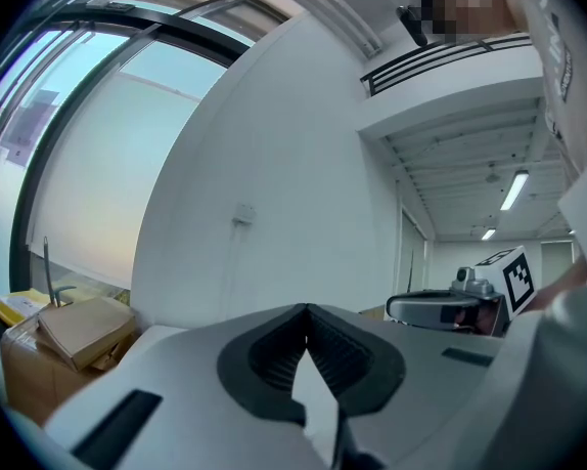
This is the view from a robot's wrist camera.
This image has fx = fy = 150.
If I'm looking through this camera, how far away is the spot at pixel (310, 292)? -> Approx. 86.2 cm.
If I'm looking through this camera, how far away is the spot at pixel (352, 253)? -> Approx. 111.9 cm.
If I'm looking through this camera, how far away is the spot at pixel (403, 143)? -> Approx. 148.1 cm.
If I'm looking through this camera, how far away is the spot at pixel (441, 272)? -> Approx. 358.2 cm.
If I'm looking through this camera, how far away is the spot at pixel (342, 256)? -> Approx. 104.0 cm.
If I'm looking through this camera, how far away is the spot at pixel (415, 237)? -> Approx. 315.0 cm.
